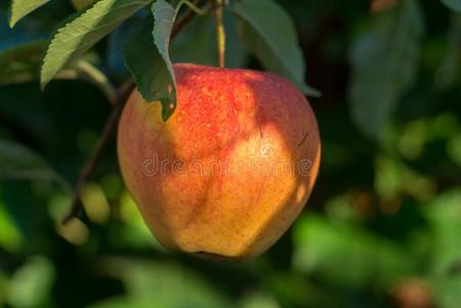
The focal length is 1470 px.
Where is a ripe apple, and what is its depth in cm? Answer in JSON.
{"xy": [220, 160], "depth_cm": 57.0}
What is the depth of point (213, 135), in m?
0.570
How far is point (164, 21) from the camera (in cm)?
55.9
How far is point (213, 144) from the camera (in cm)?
56.9
